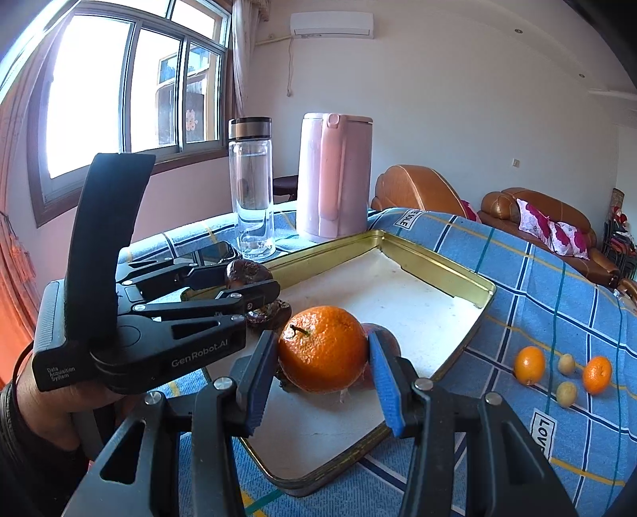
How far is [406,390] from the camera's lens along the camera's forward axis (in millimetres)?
73

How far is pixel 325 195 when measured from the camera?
332 mm

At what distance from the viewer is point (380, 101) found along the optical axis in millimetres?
1888

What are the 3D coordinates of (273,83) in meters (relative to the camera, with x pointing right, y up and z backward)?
(-0.481, 1.924, -1.885)

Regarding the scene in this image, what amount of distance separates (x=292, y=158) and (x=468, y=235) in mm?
2317

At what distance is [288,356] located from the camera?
0.112 metres

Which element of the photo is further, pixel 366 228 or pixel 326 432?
pixel 366 228

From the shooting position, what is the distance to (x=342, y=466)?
10.6 centimetres

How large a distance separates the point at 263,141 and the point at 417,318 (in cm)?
30.7

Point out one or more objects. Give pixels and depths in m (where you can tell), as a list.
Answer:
- tray (434,261): 0.297 m
- big orange (323,349): 0.106 m
- purple fruit (392,342)

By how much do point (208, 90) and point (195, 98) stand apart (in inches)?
7.29

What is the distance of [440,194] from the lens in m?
1.150

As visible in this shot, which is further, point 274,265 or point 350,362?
point 274,265

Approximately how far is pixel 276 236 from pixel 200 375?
30.7cm

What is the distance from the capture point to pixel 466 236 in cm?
36.6

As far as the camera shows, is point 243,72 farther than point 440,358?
Yes

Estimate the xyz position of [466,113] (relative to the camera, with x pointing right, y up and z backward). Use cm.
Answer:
(148.1, 163.8, -176.2)

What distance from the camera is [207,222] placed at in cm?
43.0
